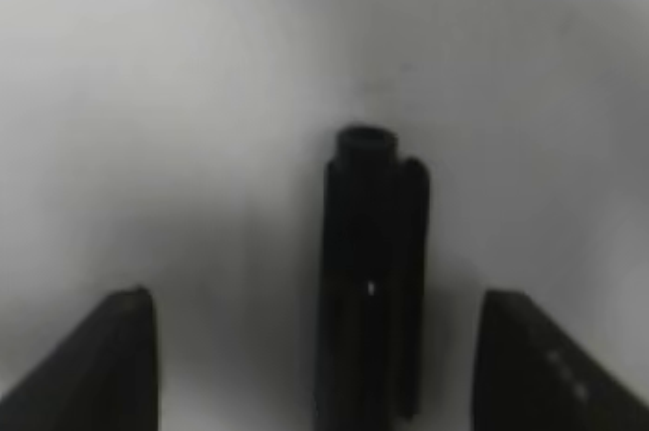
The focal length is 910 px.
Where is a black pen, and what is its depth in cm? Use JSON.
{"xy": [378, 192], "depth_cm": 11.7}
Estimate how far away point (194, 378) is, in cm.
13.4
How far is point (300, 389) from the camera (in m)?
0.134
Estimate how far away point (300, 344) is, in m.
0.132
